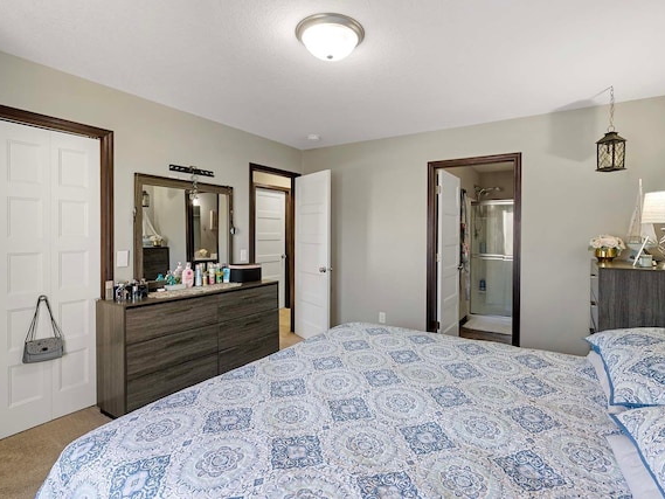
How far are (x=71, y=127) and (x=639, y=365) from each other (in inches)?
137

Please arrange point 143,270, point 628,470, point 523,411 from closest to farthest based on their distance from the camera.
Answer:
point 628,470 < point 523,411 < point 143,270

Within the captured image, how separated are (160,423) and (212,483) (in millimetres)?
405

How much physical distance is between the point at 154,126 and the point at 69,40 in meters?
0.96

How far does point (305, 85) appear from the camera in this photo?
2702 millimetres

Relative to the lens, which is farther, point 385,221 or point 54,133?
point 385,221

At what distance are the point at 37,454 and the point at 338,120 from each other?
3324 mm

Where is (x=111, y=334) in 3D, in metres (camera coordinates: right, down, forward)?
(-1.56, 0.60, 2.61)

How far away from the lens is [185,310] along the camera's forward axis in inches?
112

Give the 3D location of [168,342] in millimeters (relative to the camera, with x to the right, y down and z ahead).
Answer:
(-1216, 698, 2741)

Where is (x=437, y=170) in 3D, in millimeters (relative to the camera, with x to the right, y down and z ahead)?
(1131, -850, 3850)

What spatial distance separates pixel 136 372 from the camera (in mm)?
2554

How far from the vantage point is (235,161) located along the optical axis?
3.80 m

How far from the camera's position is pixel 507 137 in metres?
3.40

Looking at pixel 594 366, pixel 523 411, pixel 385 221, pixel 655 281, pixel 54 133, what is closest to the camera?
pixel 523 411

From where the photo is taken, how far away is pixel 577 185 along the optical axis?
123 inches

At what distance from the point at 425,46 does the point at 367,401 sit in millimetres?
1967

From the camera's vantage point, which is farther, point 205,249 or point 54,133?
point 205,249

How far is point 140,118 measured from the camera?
2.98 metres

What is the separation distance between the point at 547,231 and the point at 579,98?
1.13 meters

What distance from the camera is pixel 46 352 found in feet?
8.18

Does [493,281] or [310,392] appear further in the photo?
[493,281]

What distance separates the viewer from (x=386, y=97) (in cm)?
292
